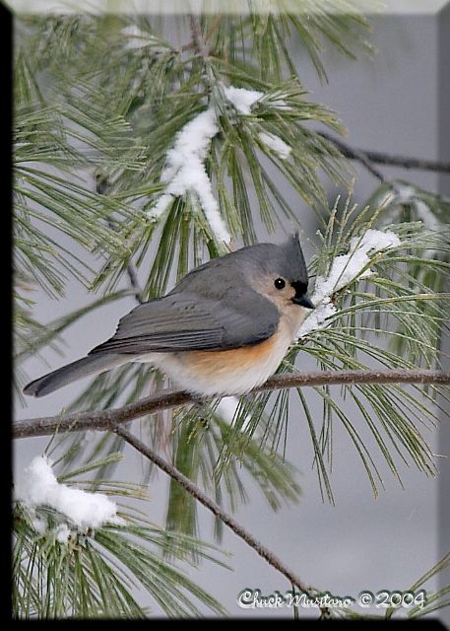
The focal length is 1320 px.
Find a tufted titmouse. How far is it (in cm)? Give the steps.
Location: (209, 324)
Edge pixels: (26, 393), (307, 285)
Size in pixels = √((307 - 26)² + (393 - 285)²) = 301 px
True size ≈ 13.8 cm
Distance = focal length · true size / size in pixels = 1320 · 13.8 / 301 = 60.5 cm
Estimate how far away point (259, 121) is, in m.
0.624
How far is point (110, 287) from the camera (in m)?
0.608
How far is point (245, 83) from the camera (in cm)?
63.2
